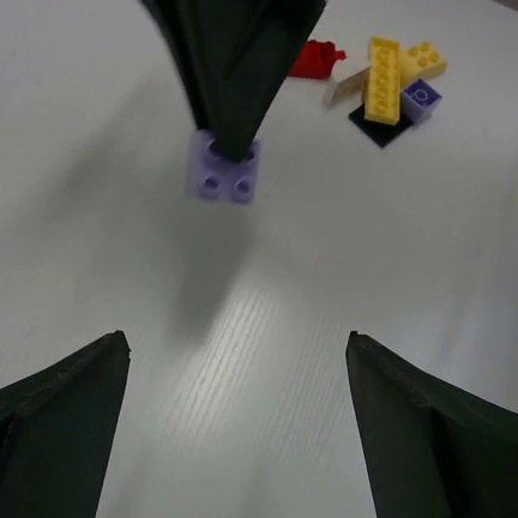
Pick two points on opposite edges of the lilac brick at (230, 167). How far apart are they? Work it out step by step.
Actual span ≈ 3.4 cm
Endpoints: (188, 163), (257, 171)
Span in the image = √((257 - 188)² + (171 - 163)²) = 69 px
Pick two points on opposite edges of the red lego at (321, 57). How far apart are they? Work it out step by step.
Actual span ≈ 4.0 cm
Endpoints: (310, 78), (330, 42)
Span in the image = √((330 - 310)² + (78 - 42)²) = 41 px
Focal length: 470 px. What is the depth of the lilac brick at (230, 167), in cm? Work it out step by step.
Depth = focal length · actual span / span in the image = 470 · 3.4 / 69 = 23.2 cm
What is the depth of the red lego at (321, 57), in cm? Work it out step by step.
Depth = focal length · actual span / span in the image = 470 · 4.0 / 41 = 45.9 cm
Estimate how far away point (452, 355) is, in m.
0.384
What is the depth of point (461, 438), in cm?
7.0
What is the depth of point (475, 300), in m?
0.407
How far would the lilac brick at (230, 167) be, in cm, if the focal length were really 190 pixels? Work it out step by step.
Depth = focal length · actual span / span in the image = 190 · 3.4 / 69 = 9.4 cm
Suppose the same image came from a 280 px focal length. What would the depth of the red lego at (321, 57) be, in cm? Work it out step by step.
Depth = focal length · actual span / span in the image = 280 · 4.0 / 41 = 27.3 cm
